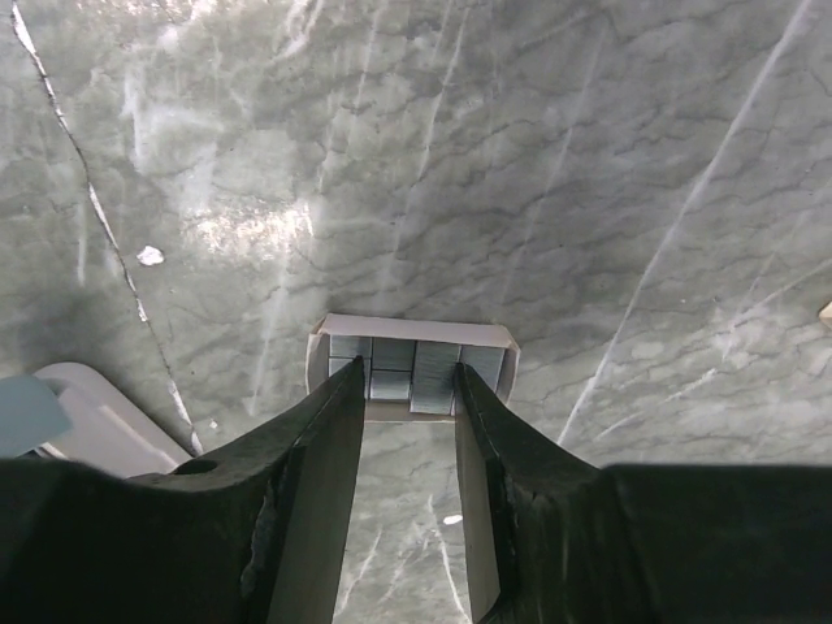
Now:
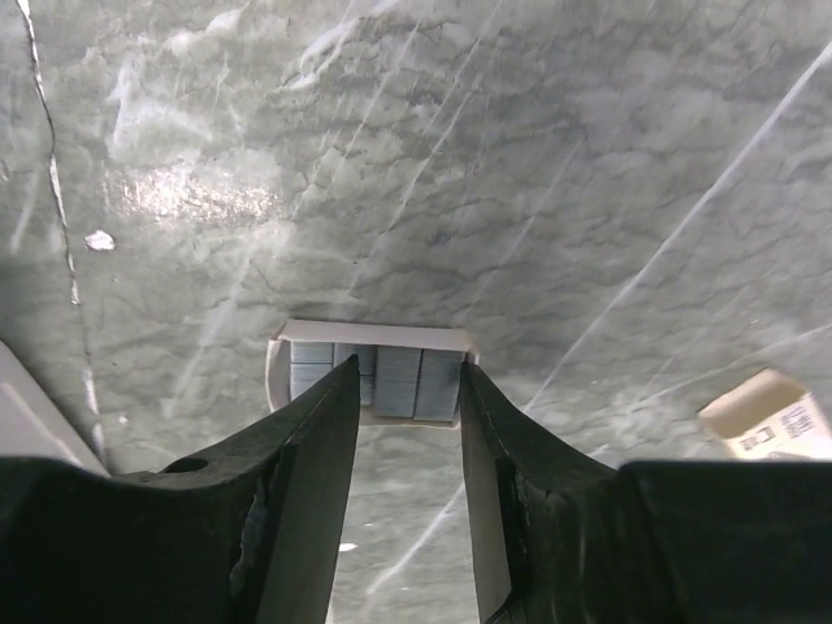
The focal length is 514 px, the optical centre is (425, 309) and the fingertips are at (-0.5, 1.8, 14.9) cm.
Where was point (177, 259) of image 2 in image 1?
[222, 258]
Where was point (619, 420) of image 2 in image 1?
[722, 339]
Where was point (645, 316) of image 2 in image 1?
[728, 214]
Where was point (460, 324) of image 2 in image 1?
[518, 265]
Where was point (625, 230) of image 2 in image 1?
[682, 119]
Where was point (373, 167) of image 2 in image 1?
[386, 117]
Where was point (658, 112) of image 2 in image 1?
out of view
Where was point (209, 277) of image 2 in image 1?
[256, 270]
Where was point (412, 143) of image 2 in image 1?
[421, 81]
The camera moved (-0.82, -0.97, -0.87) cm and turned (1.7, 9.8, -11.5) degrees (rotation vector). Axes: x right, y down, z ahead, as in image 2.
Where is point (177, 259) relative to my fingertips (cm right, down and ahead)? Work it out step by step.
Same point in image 1: (222, 258)
Lens distortion: small
Corrected for the turn = (222, 258) rotated by (-1.7, -9.8, 11.5) degrees = (128, 218)
Shift in x = 128 - 177 = -49 px
Pixels from centre = 128 - 425 = -297 px
Depth = (focal length * move right - pixels from centre * move ahead) / shift = (514 * (-0.82) - (-297) * (-0.87)) / (-49) = (-421.48 - 258.39) / (-49) = -679.87 / (-49) = 13.9 cm
Right of the camera = (x - centre x) * depth / focal length = (177 - 425) * 13.9 / 514 = -6.7 cm
Down from the camera = (y - centre y) * depth / focal length = (259 - 309) * 13.9 / 514 = -1.4 cm
From the fingertips = (right, down, depth) - fingertips = (-6.7, -1.4, 13.9) - (-0.5, 1.8, 14.9) = (-6.2, -3.2, -1.0) cm
Between the fingers? no
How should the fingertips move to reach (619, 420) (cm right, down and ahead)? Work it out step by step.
Same point in image 1: (722, 339)
Lens distortion: small
Corrected for the turn = (722, 339) rotated by (-1.7, -9.8, 11.5) degrees = (603, 397)
Shift in y = 397 - 420 = -23 px
Pixels from centre = 397 - 309 = 88 px
Depth = (focal length * move down - pixels from centre * move ahead) / shift = (514 * (-0.97) - 88 * (-0.87)) / (-23) = (-498.58 - (-76.56)) / (-23) = -422.02 / (-23) = 18.3 cm
Right of the camera = (x - centre x) * depth / focal length = (619 - 425) * 18.3 / 514 = 6.9 cm
Down from the camera = (y - centre y) * depth / focal length = (420 - 309) * 18.3 / 514 = 4.0 cm
From the fingertips = (right, down, depth) - fingertips = (6.9, 4.0, 18.3) - (-0.5, 1.8, 14.9) = (7.4, 2.2, 3.4) cm
Between the fingers? no
